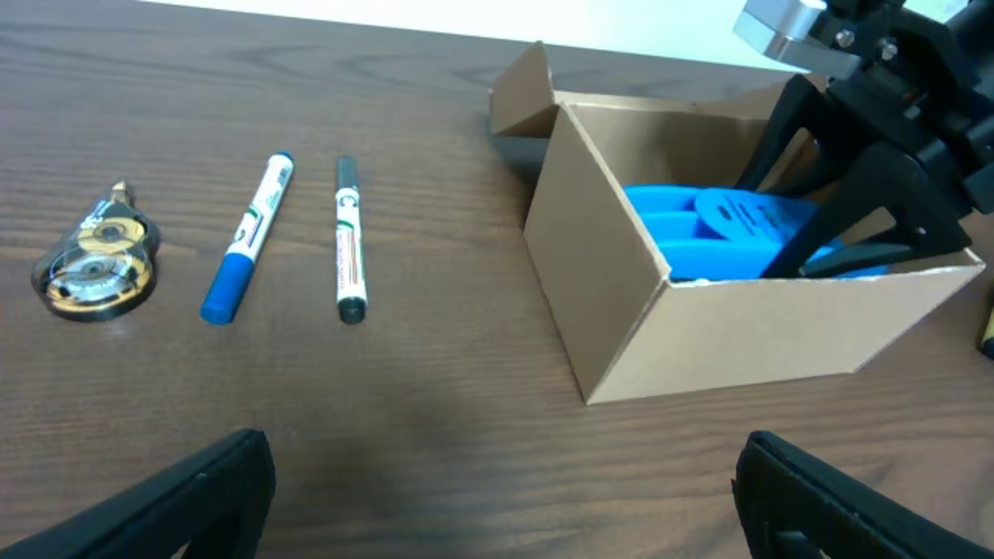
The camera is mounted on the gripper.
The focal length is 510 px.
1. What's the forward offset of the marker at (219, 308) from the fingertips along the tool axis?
Around 146 mm forward.
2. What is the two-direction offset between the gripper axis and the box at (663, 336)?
To center the box at (663, 336) on the tool axis, the gripper moves 75 mm to the right and 51 mm down.
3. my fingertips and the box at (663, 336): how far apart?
Roughly 154 mm.
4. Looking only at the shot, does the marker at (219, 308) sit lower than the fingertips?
No.
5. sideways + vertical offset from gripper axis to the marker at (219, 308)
It's 139 mm to the left and 49 mm down.
